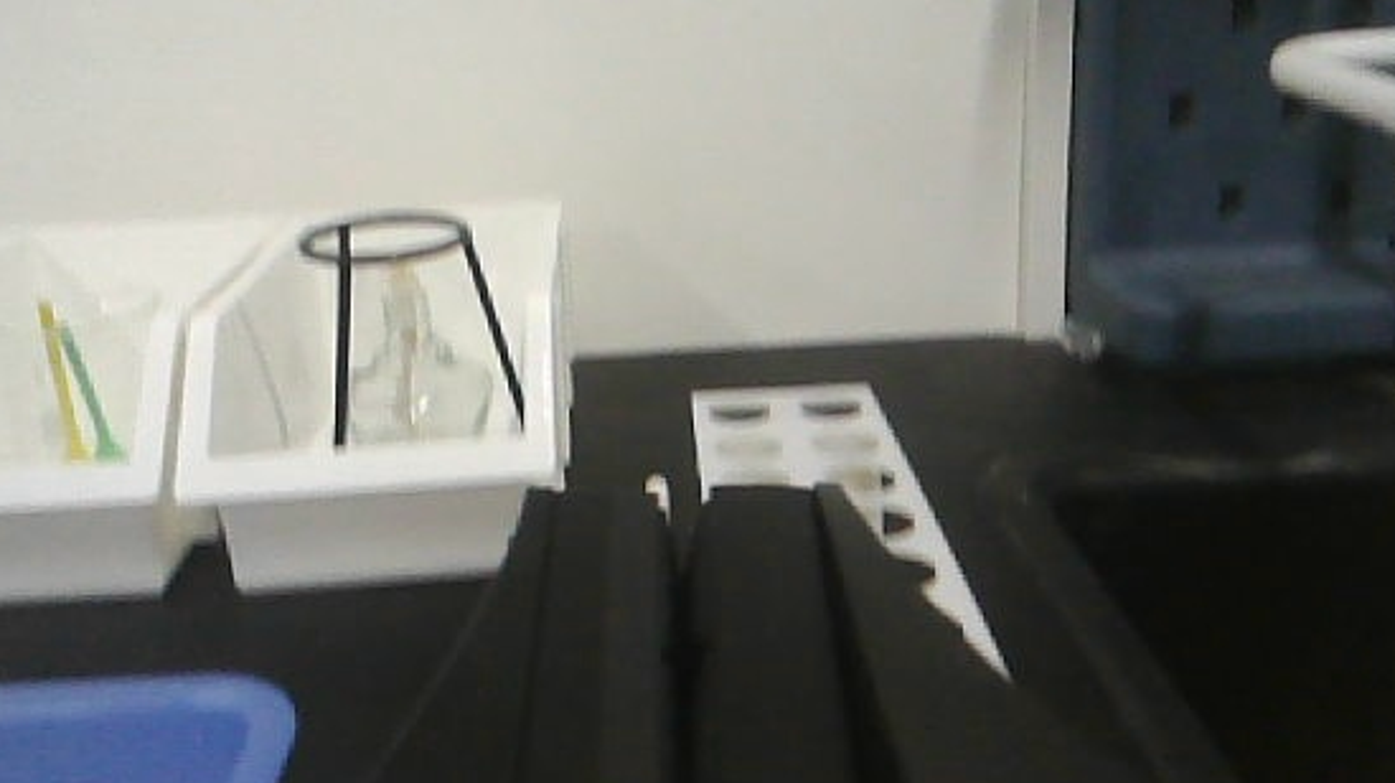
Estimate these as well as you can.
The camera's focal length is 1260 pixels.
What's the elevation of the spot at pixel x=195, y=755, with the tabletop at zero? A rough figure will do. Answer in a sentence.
It's 2 centimetres up.
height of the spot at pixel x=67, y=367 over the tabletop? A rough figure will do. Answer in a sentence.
It's 8 centimetres up.
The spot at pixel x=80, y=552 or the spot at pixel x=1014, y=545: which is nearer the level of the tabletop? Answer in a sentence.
It's the spot at pixel x=1014, y=545.
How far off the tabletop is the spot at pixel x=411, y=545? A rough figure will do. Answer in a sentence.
Its height is 2 centimetres.
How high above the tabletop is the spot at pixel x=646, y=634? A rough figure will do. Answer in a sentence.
Its height is 23 centimetres.
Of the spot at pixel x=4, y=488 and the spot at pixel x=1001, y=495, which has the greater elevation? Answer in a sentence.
It's the spot at pixel x=4, y=488.
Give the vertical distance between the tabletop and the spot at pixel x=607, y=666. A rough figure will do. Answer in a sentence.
Its height is 24 centimetres.
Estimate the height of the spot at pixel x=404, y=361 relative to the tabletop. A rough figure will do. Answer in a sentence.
Its height is 7 centimetres.
